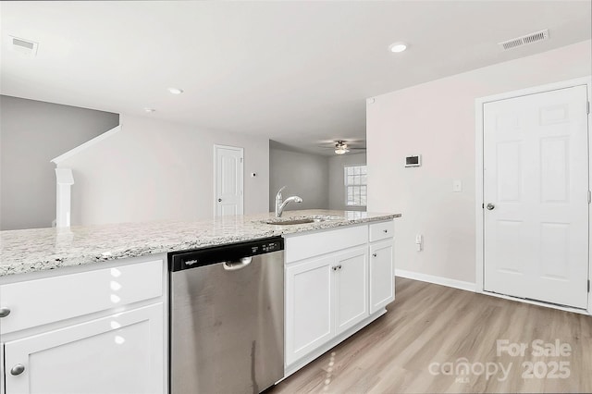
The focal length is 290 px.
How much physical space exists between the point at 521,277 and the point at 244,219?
2595 millimetres

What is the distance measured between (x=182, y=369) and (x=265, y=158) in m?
5.79

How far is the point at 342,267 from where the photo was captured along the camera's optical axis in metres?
1.89

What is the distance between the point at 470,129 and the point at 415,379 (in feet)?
8.18

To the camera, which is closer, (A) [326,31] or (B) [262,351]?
(B) [262,351]

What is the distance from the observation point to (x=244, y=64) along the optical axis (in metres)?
2.85

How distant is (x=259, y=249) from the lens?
4.62 ft

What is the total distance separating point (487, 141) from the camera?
2877mm

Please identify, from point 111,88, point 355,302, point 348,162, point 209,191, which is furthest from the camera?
point 348,162

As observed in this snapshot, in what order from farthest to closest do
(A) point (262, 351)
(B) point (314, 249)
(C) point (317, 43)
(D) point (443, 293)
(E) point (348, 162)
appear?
(E) point (348, 162) → (D) point (443, 293) → (C) point (317, 43) → (B) point (314, 249) → (A) point (262, 351)

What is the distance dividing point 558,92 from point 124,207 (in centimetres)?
557

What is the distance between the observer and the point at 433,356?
1.77 metres

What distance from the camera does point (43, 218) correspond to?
4254 mm

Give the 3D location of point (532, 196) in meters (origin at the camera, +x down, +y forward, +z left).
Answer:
(0.00, 2.62, -2.13)

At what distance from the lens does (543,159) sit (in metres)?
2.56

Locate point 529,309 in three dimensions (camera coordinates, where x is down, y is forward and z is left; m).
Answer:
(0.96, 2.48, -1.99)

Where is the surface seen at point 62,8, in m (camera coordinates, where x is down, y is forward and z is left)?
(-1.25, 1.93, 1.55)

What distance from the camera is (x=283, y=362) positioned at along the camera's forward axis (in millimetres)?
1522

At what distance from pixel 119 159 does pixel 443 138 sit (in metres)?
4.66

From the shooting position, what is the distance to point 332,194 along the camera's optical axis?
1027 cm

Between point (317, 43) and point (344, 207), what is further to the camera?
point (344, 207)

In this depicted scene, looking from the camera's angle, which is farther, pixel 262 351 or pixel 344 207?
pixel 344 207

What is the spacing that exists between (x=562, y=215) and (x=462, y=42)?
1.69m
